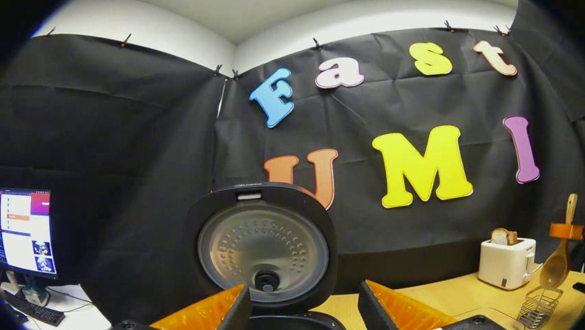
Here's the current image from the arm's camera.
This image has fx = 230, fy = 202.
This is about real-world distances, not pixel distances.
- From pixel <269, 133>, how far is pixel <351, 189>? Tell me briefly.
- Estimated: 47.8 cm.
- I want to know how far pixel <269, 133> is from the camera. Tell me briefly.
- Roughly 98.4 cm from the viewpoint.
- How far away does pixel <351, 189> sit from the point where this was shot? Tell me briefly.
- Depth: 73.5 cm.
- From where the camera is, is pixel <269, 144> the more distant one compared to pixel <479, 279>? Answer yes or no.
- Yes.
